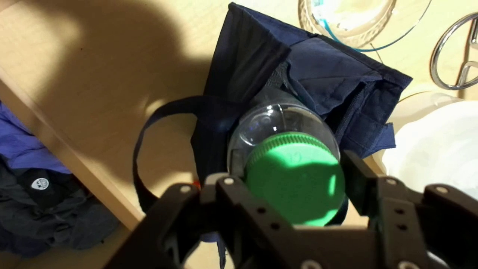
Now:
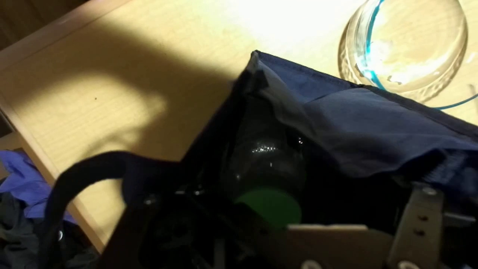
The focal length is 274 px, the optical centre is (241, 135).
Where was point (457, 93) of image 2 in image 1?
[388, 37]
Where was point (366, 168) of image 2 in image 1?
moved
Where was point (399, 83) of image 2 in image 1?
[346, 29]
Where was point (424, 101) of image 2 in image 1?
[363, 45]
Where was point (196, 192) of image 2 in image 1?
on the gripper
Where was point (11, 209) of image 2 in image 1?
out of view
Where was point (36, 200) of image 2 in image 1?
[16, 152]
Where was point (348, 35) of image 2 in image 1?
out of view
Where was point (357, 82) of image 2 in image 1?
[313, 30]
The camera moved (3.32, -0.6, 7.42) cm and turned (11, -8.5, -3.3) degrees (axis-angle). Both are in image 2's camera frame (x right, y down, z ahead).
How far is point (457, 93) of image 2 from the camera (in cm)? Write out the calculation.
Match in image 1: (388, 37)
Lens distortion: small
Corrected for the turn = (388, 37) rotated by (-11, 8.5, 3.3) degrees = (441, 97)
Disparity in x = 441 − 457 = -16 px
Pixels from centre = 441 − 241 = 200 px
Depth = (focal length × move right − pixels from centre × move ahead) ÷ disparity = (274 × 3.32 − 200 × 7.42) ÷ (-16) = (909.68 − 1484) ÷ (-16) = -574.32 ÷ (-16) = 35.9 cm
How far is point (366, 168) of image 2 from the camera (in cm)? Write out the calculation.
Match in image 1: it moved, so can't triangulate
Estimated depth ≈ 13.5 cm
